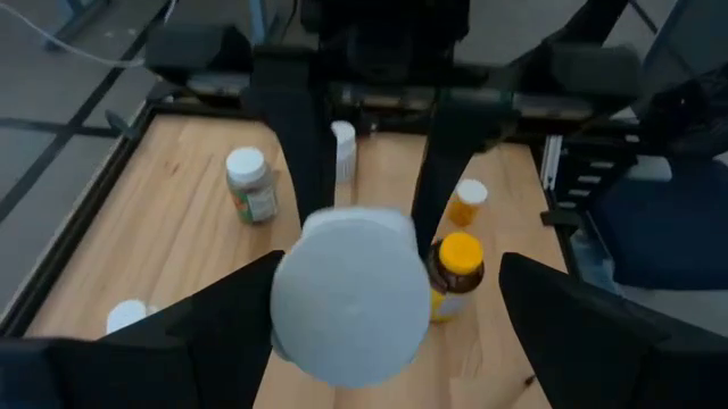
- Is the small bottle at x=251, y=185 narrow enough to fit between gripper fingers opened all the way to 0.04 m?
- no
- Centring the white cap at x=246, y=160 horizontally in the frame: does it need to travel right or left?
- right
- Based on the image, is the white cap at x=246, y=160 more than 0.1 m across?
- no
- Could you work out how the white cap at x=246, y=160 must move to reach the small bottle at x=251, y=185, in terms of the camera's left/right, up/down and forward/back?
- right 0.006 m; down 0.033 m; forward 0.005 m
